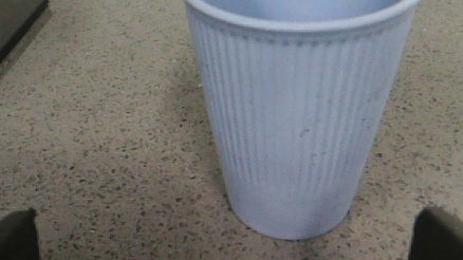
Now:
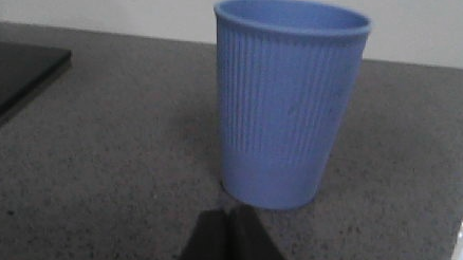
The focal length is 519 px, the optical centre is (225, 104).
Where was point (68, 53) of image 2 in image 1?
[43, 1]
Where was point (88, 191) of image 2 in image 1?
[58, 231]
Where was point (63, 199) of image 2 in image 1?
hidden
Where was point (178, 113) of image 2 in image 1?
[176, 79]
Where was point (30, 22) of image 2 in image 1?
out of view
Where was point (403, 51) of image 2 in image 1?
out of view
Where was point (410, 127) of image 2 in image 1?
out of view
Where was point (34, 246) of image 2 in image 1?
out of view
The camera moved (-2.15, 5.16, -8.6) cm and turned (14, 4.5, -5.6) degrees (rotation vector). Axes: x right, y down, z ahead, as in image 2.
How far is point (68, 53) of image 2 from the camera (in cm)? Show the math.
In image 1: (43, 1)
Lens distortion: small
Without the rotation = (43, 1) rotated by (-14, -4.5, 5.6) degrees = (5, 109)
Parallax in x = 5 - 68 = -63 px
Pixels from centre = 5 - 225 = -220 px
Depth = (focal length * move right - pixels from centre * move ahead) / parallax = (519 * (-2.15) - (-220) * (-8.6)) / (-63) = (-1115.85 - 1892) / (-63) = -3007.85 / (-63) = 47.7 cm
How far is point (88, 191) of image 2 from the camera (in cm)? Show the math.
In image 1: (58, 231)
Lens distortion: small
Without the rotation = (58, 231) rotated by (-14, -4.5, 5.6) degrees = (-27, 361)
Parallax in y = 361 - 191 = 170 px
Pixels from centre = 361 - 104 = 257 px
Depth = (focal length * move down - pixels from centre * move ahead) / parallax = (519 * 5.16 - 257 * (-8.6)) / 170 = (2678.04 - (-2210.2)) / 170 = 4888.24 / 170 = 28.8 cm
